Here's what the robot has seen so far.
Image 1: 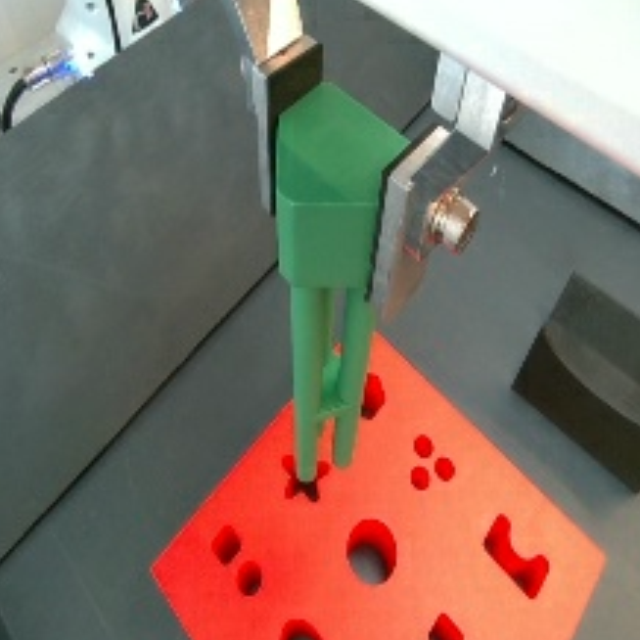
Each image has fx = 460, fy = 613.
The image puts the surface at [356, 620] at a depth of 302 millimetres.
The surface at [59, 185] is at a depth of 362 millimetres.
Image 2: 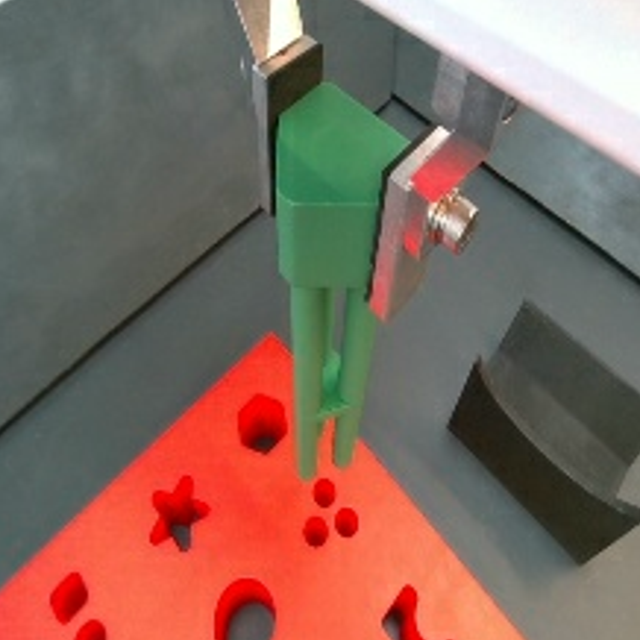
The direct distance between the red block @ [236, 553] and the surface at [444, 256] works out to 298 millimetres.
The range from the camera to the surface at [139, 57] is 386 millimetres.
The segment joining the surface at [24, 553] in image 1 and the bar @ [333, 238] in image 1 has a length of 377 millimetres.
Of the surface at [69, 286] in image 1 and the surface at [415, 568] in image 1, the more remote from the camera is the surface at [69, 286] in image 1.
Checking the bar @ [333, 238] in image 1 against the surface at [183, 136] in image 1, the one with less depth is the bar @ [333, 238] in image 1.
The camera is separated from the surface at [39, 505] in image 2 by 331 millimetres.
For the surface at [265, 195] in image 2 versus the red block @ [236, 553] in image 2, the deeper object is the red block @ [236, 553] in image 2.
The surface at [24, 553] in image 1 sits 368 millimetres from the camera.
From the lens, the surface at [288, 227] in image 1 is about 134 millimetres away.
